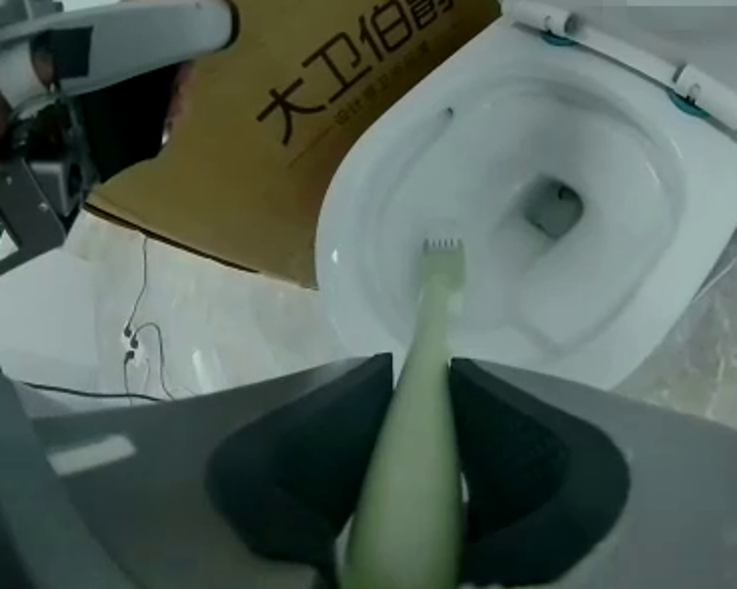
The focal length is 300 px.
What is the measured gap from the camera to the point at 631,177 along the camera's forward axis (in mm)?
242

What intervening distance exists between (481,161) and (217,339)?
90.6 cm

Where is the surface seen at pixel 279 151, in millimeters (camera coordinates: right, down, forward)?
(-128, -190, 384)

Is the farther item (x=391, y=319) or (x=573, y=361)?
(x=391, y=319)

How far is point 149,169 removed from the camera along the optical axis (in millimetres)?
310

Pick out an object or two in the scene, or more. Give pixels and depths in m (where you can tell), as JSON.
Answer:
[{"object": "bowl", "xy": [363, 191], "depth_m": 0.312}, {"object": "drain", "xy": [557, 207], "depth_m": 0.416}, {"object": "pale green toilet brush handle", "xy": [399, 511]}]

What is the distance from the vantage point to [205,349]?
95.8 cm

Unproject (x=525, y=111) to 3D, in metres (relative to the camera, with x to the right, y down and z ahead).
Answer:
(0.197, -0.227, 0.302)

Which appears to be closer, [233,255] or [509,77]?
[509,77]

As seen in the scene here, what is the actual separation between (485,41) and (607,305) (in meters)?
0.337

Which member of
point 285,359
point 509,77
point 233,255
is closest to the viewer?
point 509,77

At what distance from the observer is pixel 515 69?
0.249 metres

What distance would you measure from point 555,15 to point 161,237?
57.2 centimetres

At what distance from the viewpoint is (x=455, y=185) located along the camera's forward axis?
36.7cm

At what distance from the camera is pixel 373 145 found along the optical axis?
303mm

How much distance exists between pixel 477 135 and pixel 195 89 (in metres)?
0.346

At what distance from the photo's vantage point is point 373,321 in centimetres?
28.1

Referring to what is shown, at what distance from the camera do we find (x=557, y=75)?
0.743 ft
